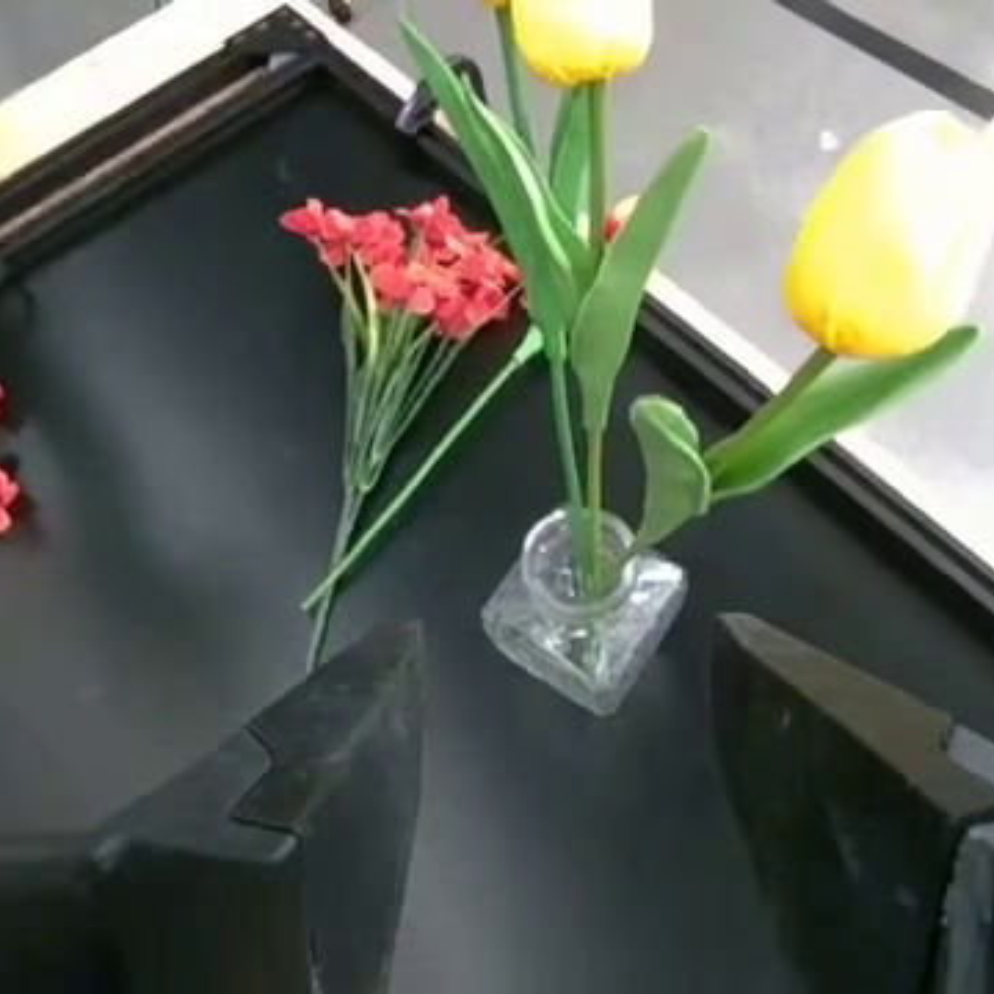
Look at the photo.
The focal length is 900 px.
<question>As seen from the camera, a string stretched from the broad leaf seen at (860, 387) to the gripper would run in which direction, left or right?</question>
<answer>left</answer>
<question>If the camera were rotated 180 degrees about its viewing axis, would the broad leaf appear to the left of the gripper?</question>
<answer>yes</answer>
